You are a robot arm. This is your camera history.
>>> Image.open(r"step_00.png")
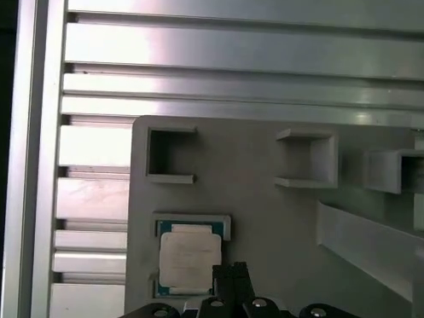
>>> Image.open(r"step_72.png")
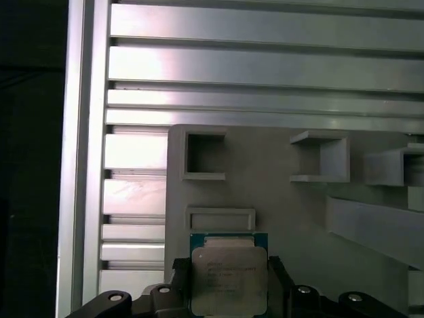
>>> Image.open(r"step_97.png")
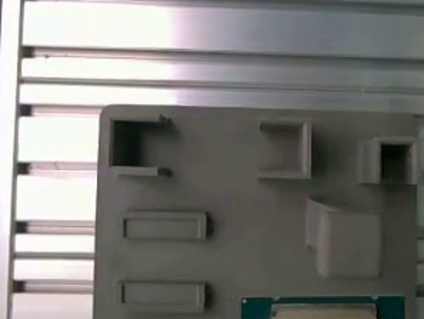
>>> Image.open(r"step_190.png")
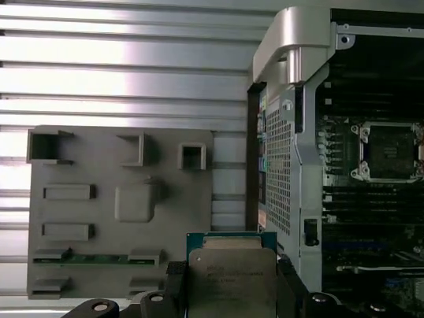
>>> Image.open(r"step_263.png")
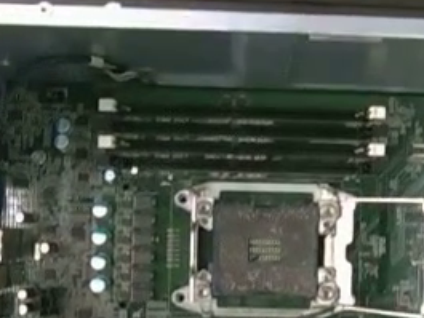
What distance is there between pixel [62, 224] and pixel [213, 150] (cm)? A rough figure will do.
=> 9 cm
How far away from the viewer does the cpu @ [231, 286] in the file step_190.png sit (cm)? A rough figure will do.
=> 15 cm
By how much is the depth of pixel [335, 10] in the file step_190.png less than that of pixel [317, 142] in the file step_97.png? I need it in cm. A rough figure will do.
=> 16 cm
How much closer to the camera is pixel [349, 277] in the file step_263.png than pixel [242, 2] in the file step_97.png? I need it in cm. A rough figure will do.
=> 6 cm
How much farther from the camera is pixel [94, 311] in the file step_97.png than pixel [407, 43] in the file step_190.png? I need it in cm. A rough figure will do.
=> 14 cm
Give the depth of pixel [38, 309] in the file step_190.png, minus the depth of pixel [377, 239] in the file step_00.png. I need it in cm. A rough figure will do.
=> 21 cm
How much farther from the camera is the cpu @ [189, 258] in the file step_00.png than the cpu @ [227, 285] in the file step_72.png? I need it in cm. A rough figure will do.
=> 9 cm
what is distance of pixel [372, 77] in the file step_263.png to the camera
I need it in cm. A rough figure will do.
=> 31 cm
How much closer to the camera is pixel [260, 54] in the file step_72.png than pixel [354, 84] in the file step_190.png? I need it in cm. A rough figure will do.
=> 13 cm
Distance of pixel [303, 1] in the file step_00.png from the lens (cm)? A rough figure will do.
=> 26 cm
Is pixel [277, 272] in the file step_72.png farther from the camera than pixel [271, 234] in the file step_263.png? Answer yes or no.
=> No
